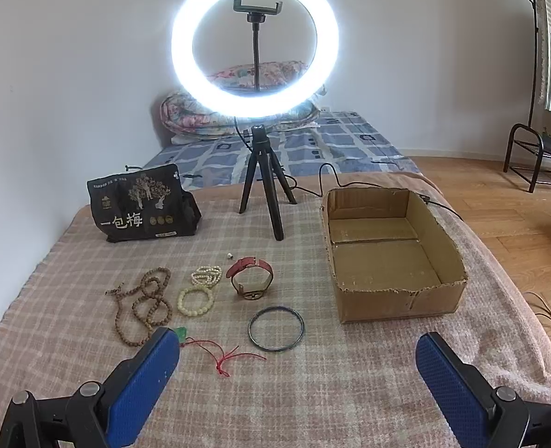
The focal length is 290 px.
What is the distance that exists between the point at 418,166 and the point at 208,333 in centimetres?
167.3

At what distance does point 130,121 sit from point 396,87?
1504 mm

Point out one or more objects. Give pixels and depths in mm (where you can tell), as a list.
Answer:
- red-strapped watch (251,280): 427 mm
- tripod (256,40): 379 mm
- black printed bag (140,207): 535 mm
- dark bangle (277,328)
- red cord (219,349)

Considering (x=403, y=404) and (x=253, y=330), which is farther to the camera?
(x=253, y=330)

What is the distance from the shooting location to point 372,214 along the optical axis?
1.693 ft

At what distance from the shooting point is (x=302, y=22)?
1.351 metres

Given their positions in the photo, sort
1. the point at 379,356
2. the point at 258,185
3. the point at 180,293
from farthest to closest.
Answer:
1. the point at 258,185
2. the point at 180,293
3. the point at 379,356

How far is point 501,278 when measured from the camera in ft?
1.131

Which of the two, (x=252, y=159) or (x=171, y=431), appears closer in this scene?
(x=171, y=431)

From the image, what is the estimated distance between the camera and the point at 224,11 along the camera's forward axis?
4.335 feet

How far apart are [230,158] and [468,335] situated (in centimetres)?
87.7

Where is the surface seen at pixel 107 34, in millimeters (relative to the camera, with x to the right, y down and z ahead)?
(-636, -717, 755)

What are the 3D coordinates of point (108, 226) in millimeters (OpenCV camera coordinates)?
(-363, -2, 548)

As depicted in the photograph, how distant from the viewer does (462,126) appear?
62.76 inches

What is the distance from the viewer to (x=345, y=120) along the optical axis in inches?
55.18

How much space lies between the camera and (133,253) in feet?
1.708

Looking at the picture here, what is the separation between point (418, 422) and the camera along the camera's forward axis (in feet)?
0.674

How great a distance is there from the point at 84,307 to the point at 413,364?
0.504m
